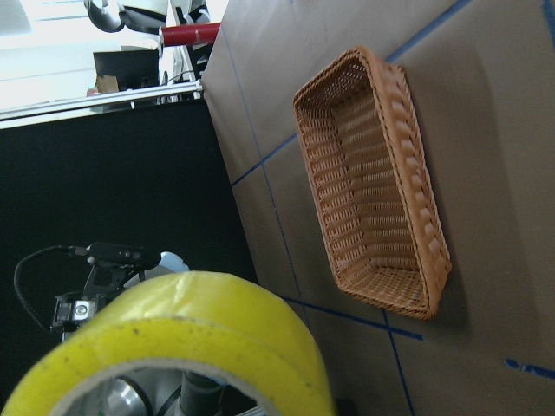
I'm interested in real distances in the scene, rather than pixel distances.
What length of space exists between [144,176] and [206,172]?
205 mm

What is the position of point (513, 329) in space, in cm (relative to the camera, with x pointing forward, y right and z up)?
(46.2, 27.2, -14.2)

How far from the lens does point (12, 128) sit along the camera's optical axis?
119.5cm

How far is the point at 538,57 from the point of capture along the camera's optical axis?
1.180 ft

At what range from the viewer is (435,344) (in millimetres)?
603

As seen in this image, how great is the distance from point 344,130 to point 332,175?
0.258 feet

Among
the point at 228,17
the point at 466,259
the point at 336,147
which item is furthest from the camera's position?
the point at 228,17

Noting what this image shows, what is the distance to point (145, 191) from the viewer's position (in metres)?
1.312

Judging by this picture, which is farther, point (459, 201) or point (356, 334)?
point (356, 334)

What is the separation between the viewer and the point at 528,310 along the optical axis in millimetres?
438

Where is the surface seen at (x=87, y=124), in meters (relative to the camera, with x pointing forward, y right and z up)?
(1.266, -0.605, 0.260)

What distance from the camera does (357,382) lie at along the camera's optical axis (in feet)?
2.823

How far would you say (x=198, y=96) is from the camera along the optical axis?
1.415 metres

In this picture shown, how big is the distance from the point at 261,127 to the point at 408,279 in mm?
575

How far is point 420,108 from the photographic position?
1.649 feet

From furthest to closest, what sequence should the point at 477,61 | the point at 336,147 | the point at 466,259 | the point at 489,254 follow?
the point at 336,147 → the point at 466,259 → the point at 489,254 → the point at 477,61

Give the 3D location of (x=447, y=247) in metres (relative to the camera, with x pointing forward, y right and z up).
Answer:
(0.518, 0.218, -0.053)

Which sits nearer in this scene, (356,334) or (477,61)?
(477,61)

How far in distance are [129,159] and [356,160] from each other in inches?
35.14

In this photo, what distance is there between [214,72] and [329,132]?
71.1 cm

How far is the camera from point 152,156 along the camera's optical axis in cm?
133.0

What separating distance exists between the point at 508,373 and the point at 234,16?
37.15 inches

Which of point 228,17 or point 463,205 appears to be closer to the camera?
point 463,205
